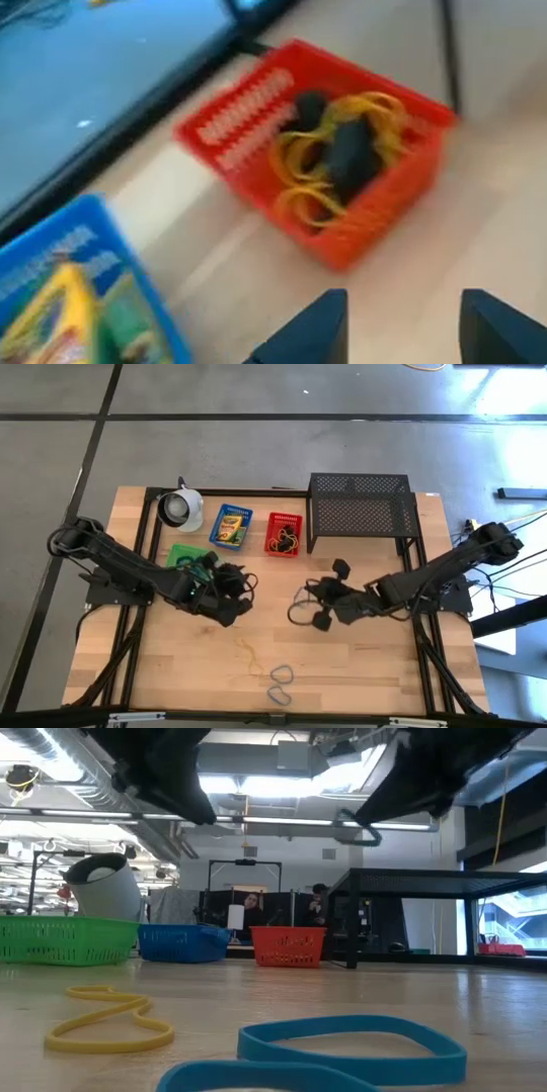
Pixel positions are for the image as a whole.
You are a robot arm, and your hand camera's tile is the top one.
Are the gripper fingertips closer than 500 millimetres to the blue basket at column 62, row 324? Yes.
